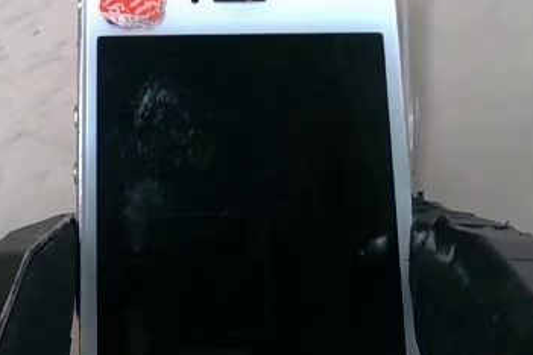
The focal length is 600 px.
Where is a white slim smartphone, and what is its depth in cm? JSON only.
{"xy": [301, 204], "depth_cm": 9.7}
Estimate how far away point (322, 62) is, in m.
0.103
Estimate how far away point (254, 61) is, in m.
0.103
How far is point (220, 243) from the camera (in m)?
0.096
